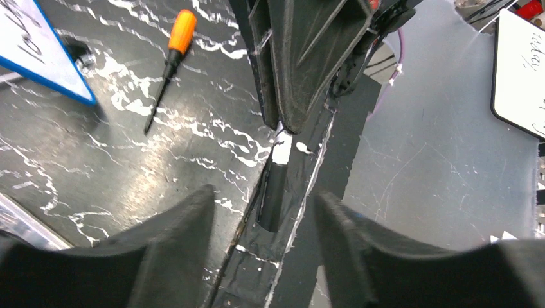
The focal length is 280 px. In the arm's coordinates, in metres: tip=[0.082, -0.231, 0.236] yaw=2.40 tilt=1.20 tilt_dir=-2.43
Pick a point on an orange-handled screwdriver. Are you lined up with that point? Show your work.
Orange-handled screwdriver: at (186, 20)
Spot straight below the gripper: (213, 220)
Offset right in the image ≈ -0.058 m
Offset up in the image ≈ 0.267 m
Image right, in the arm's axes = (cos(yaw), sin(yaw)) = (cos(2.40), sin(2.40)) = (-0.737, 0.675)
Image up, in the arm's axes = (-sin(yaw), cos(yaw)) = (-0.675, -0.737)
Move = offset right * image right + offset up * image up = -0.058 * (-0.737, 0.675) + 0.267 * (-0.675, -0.737) = (-0.137, -0.236) m
Target = tip + move = (0.082, -0.231) + (-0.137, -0.236) = (-0.055, -0.467) m
Distance to move = sqrt((-0.137)^2 + (-0.236)^2) = 0.273 m
Lined up (within 0.02 m)? 0.273 >= 0.02, so no
